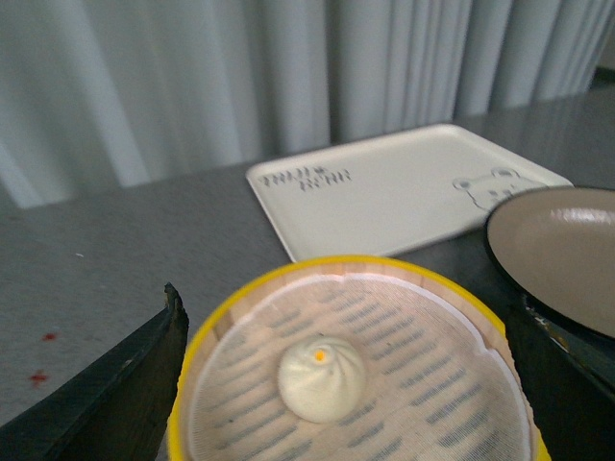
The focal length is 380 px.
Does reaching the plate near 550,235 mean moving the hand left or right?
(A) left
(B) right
B

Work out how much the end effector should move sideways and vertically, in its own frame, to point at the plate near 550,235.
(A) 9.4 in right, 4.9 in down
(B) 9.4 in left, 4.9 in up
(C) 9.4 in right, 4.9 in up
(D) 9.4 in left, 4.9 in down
A

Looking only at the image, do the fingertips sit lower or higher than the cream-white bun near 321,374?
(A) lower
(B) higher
B

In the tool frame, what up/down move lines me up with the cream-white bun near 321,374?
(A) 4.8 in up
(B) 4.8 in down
B

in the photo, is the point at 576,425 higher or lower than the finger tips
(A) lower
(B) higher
A

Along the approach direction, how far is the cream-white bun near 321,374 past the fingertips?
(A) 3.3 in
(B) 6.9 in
A

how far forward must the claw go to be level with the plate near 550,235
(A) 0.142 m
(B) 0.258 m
B

